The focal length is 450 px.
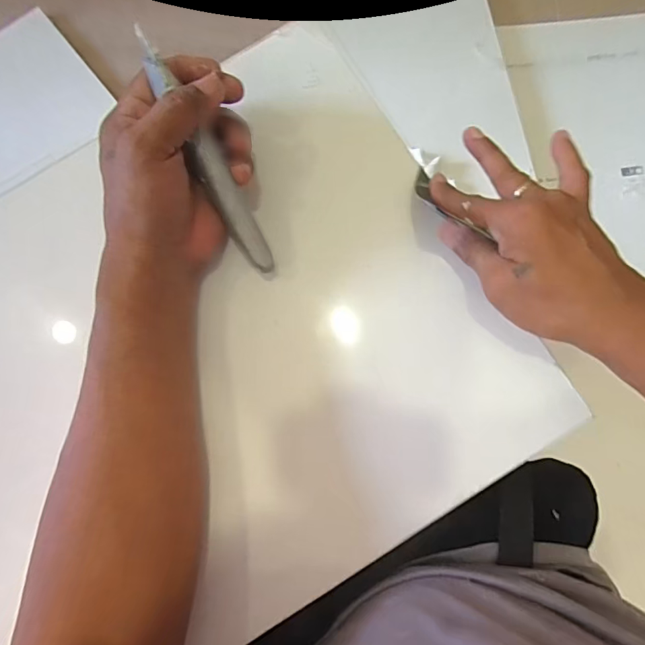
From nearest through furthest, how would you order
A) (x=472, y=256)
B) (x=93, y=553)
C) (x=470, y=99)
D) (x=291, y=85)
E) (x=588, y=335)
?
(x=93, y=553)
(x=588, y=335)
(x=472, y=256)
(x=291, y=85)
(x=470, y=99)

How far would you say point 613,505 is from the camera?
2.577ft

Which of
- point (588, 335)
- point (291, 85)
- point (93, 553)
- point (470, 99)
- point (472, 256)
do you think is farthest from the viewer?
point (470, 99)

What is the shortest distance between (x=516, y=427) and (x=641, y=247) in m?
0.76

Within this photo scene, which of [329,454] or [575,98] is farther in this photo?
[575,98]

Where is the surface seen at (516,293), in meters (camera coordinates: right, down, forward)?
(0.115, -0.017, 0.269)

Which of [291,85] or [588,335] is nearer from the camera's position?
[588,335]

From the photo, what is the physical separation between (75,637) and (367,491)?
0.582 feet

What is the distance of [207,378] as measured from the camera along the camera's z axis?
321mm

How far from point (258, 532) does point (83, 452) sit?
0.12m

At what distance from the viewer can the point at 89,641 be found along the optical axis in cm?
22.3

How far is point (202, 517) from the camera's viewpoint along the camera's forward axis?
29.6 cm

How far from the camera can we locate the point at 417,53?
87.9 centimetres

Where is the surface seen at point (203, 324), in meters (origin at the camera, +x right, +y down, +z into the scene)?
(-0.085, 0.001, 0.323)

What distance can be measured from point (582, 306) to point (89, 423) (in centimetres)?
28.8

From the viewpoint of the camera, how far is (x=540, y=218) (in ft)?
0.85

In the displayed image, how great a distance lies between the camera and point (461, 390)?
1.042 ft

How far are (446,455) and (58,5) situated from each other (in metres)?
1.12

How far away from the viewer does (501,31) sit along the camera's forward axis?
0.89 metres

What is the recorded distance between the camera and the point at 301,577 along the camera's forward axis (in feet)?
0.98

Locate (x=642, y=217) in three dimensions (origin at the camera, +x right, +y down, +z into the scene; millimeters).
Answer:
(611, -201, 864)

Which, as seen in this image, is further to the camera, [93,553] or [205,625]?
[205,625]

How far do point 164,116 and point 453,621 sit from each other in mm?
320
